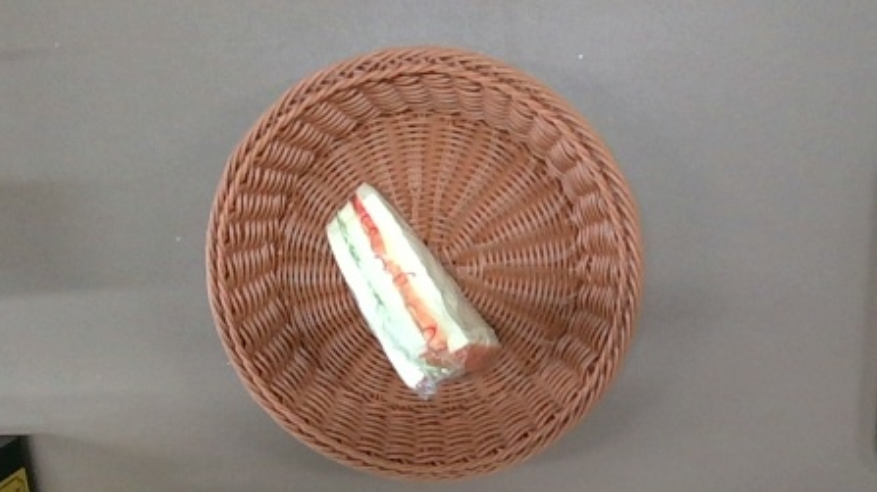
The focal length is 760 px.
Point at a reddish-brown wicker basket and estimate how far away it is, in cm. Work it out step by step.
Location: (493, 167)
Edges: (208, 263), (640, 263)
Apparent size = 640 - 208 = 432 px
Actual size ≈ 28.8 cm
Depth = focal length * actual size / apparent size = 760 * 28.8 / 432 = 50.7 cm
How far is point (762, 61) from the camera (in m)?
0.524
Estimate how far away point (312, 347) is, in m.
0.568
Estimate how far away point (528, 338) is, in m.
0.561
